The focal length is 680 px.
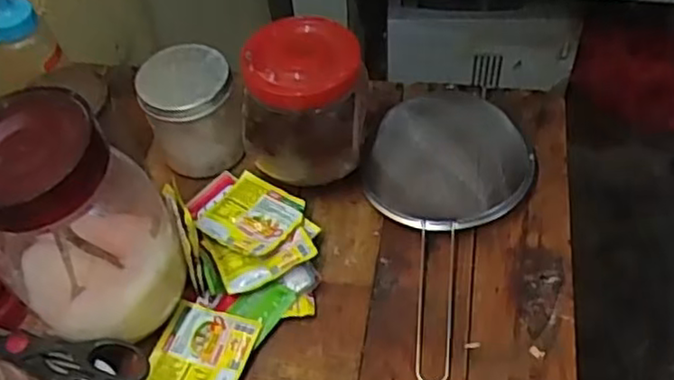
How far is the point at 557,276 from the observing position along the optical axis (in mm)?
599

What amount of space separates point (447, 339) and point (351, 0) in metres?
1.06

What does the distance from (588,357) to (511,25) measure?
0.74 meters

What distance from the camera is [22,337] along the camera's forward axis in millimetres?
541

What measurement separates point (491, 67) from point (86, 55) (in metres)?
1.08

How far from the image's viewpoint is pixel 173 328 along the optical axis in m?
0.58

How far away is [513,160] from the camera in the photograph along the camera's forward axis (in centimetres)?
66.1

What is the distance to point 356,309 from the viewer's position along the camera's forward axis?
1.936 feet

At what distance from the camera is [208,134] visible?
65.3 cm

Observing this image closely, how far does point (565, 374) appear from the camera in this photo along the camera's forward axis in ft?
1.77

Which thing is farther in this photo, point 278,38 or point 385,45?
point 385,45

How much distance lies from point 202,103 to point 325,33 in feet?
0.42

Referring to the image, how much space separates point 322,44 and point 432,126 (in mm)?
142

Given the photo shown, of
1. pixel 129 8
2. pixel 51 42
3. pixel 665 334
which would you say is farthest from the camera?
pixel 665 334

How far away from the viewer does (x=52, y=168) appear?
0.44 meters

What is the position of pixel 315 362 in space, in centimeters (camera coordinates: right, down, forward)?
(-1.7, 14.2, 56.3)

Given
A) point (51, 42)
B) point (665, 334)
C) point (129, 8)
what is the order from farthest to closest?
1. point (665, 334)
2. point (129, 8)
3. point (51, 42)

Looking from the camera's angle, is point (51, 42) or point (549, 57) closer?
point (51, 42)

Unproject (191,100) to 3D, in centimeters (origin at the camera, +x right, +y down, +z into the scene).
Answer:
(-12.9, -7.9, 60.8)

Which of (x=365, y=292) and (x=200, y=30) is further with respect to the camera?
(x=200, y=30)

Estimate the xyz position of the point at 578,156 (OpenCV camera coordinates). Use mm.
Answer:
(567, -77, 1605)

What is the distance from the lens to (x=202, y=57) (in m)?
0.65

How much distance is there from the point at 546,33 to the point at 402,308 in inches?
45.60
